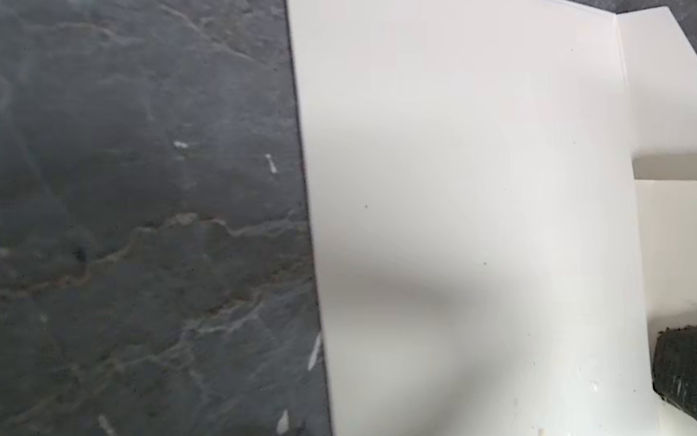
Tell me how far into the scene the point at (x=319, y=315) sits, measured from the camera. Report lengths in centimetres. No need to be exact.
11
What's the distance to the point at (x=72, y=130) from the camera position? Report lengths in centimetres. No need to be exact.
9
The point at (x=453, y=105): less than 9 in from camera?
Yes
